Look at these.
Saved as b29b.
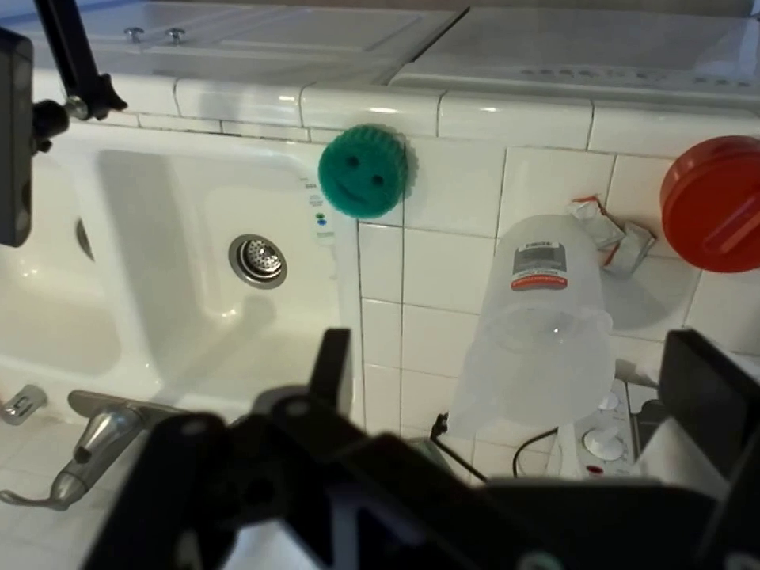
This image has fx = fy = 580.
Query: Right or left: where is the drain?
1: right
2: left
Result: 2: left
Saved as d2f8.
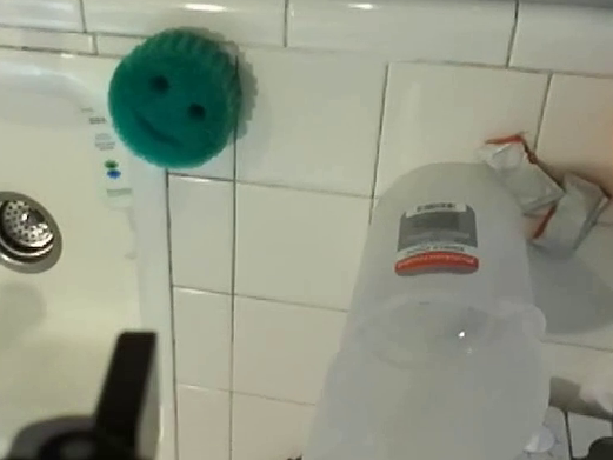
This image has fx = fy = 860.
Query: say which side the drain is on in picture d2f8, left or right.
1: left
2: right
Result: 1: left
